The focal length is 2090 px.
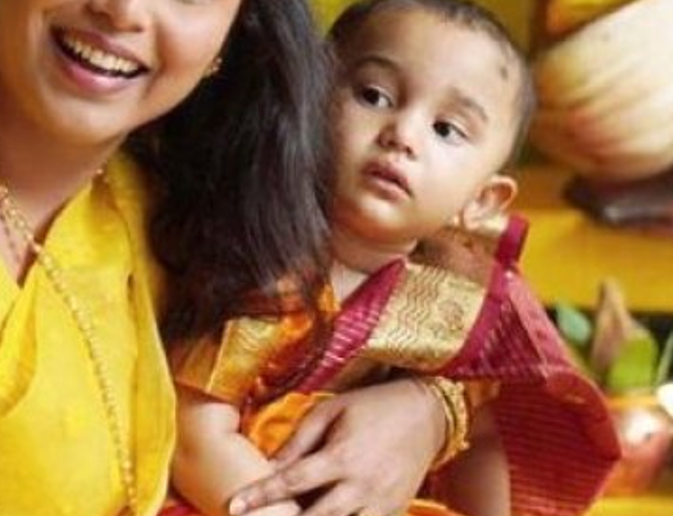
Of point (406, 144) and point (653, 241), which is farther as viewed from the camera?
point (653, 241)

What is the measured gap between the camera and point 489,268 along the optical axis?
5.71 ft

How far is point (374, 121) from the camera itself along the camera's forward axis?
65.4 inches

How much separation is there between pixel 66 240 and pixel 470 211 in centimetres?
41

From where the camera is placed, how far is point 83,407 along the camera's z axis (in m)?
1.48

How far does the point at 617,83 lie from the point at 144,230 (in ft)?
5.15

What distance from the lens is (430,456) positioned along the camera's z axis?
66.4 inches

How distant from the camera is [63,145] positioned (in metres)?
1.48

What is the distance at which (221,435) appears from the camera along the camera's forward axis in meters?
1.58

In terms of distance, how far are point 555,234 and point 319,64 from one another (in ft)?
5.58

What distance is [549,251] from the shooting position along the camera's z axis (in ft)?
10.7

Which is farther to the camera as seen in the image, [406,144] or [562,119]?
[562,119]

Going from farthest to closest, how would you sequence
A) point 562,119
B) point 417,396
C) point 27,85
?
point 562,119, point 417,396, point 27,85

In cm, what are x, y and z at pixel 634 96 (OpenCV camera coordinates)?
(44, -24, 306)

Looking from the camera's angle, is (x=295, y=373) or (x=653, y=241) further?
(x=653, y=241)

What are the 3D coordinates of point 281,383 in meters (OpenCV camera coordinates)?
(-0.04, 0.10, 1.64)

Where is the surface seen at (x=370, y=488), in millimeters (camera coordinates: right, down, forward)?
(26, 178, 1599)

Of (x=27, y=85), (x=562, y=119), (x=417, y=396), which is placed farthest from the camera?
(x=562, y=119)

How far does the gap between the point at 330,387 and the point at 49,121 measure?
0.38m

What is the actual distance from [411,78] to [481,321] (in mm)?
206

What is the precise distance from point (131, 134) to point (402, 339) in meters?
0.27

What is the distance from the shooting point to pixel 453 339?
1690 mm

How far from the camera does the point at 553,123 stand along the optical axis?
313 centimetres
